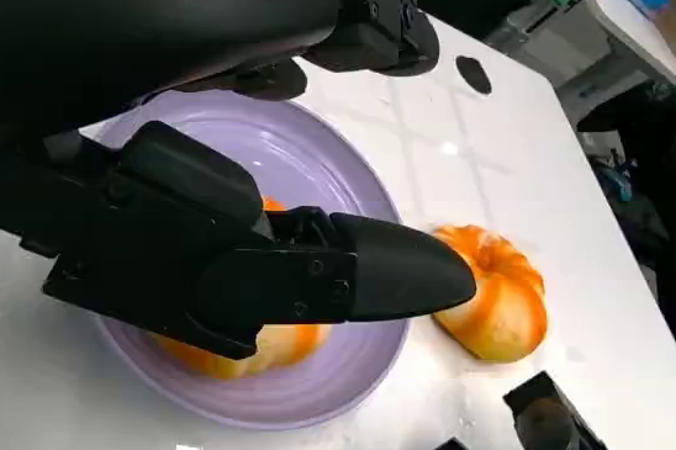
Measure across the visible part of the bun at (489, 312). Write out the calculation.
True size ~ 9.7 cm
Edge pixels: (489, 363), (491, 232)
Apparent size = sqrt((491 - 489)**2 + (363 - 232)**2) = 131 px
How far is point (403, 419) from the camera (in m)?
0.280
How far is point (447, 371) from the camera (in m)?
0.316
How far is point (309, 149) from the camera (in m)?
0.327
